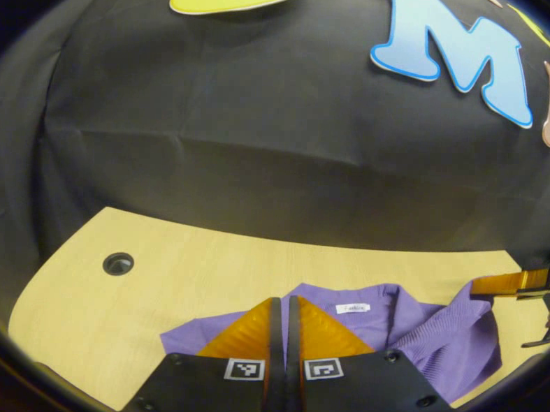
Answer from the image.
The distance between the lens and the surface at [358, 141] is 31.4cm.
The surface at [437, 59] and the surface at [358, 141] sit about 22.3cm from each other.
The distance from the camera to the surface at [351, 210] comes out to 38.4cm.
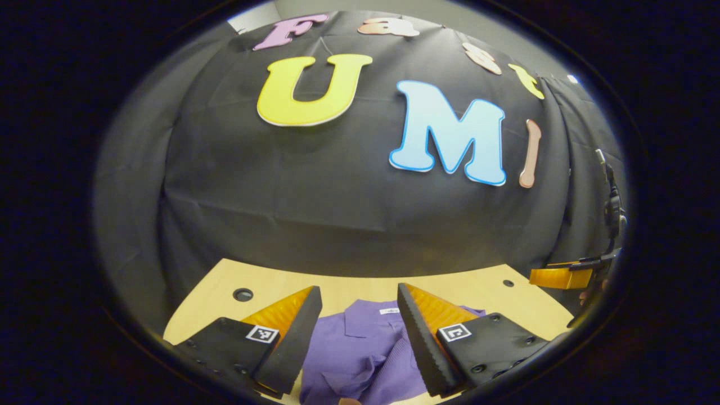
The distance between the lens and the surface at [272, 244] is 48.0cm.
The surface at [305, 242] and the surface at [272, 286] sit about 17.7cm from each other.
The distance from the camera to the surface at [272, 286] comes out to 40.4cm.
